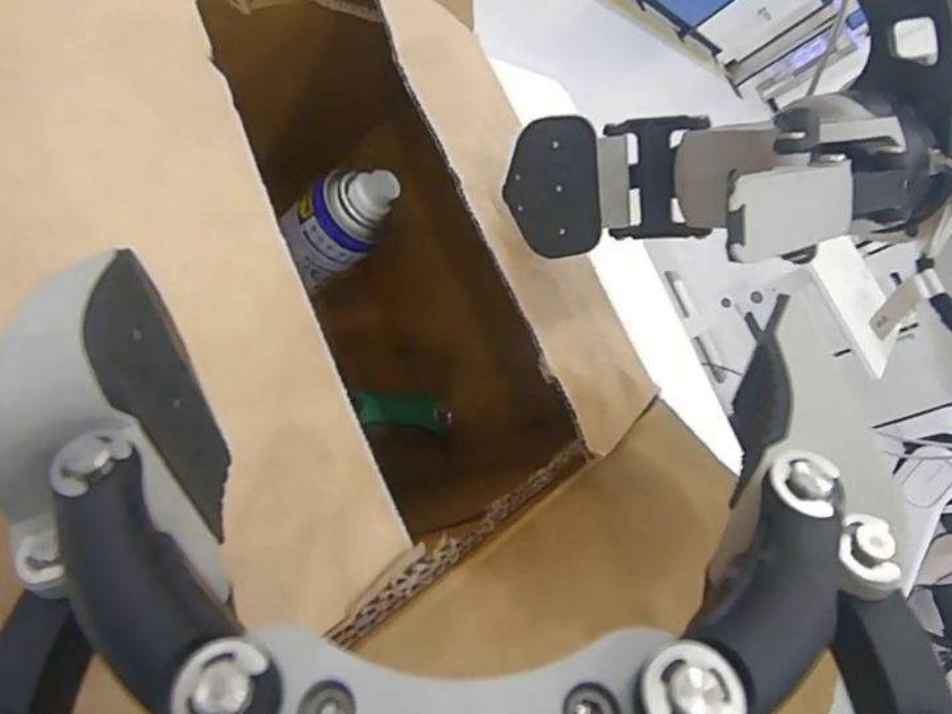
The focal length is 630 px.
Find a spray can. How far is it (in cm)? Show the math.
Location: (342, 218)
Opposite edges: (314, 183), (366, 254)
Apparent size = √((366 − 314)² + (254 − 183)²) = 88 px
Physical size ≈ 4.4 cm
Depth = focal length × physical size / apparent size = 630 × 4.4 / 88 = 31.5 cm
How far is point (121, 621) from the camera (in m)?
0.066
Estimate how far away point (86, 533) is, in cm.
7.1
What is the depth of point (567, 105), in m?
0.879
